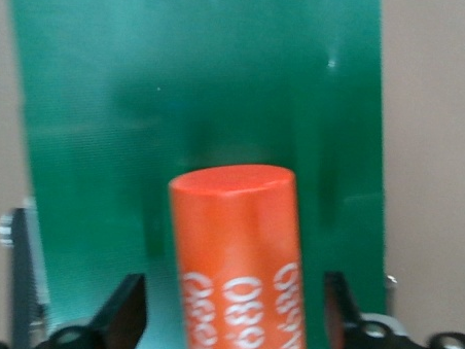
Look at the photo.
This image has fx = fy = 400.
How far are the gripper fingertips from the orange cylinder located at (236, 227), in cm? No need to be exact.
Approximately 5 cm.
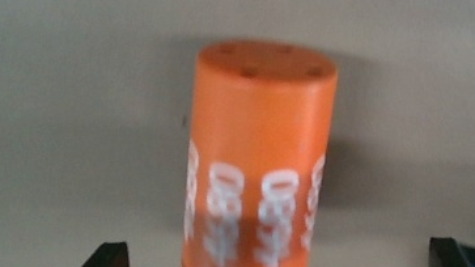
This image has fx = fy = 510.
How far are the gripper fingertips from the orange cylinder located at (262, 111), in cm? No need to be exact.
Approximately 5 cm.
